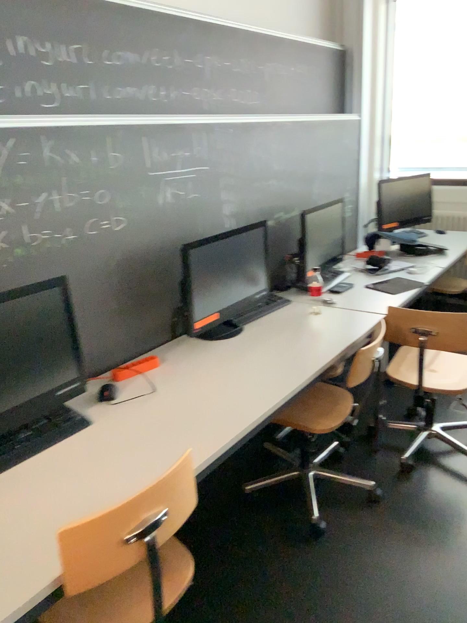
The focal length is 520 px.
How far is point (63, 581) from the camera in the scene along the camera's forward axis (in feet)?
3.47

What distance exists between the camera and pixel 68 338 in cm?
162

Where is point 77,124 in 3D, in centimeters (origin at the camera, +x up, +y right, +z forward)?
(63, -54, 179)

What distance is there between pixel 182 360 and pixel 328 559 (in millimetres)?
953

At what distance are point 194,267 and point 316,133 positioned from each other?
1531mm

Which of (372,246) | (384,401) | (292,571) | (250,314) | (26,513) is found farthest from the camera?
(372,246)

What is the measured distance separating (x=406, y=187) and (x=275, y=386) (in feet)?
9.16

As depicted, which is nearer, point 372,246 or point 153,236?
point 153,236

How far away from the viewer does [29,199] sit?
167 centimetres

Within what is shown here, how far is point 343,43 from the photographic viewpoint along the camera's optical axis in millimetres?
3502

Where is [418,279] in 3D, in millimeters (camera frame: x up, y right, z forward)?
(145, 1085, 3016)

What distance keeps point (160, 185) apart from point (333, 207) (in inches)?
48.3

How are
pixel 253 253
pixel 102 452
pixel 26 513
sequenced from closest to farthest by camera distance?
pixel 26 513 < pixel 102 452 < pixel 253 253

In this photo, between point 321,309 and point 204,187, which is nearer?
point 204,187

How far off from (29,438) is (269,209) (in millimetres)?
1774

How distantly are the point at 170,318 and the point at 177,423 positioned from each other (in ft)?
2.51

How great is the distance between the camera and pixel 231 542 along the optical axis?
208 cm

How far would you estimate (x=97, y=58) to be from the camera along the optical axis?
76.1 inches

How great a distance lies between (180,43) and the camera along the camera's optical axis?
227cm

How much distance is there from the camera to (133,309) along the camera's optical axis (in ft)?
6.98

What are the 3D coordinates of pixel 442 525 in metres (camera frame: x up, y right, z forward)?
(-0.91, 0.87, 2.13)

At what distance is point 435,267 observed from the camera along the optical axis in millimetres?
3238
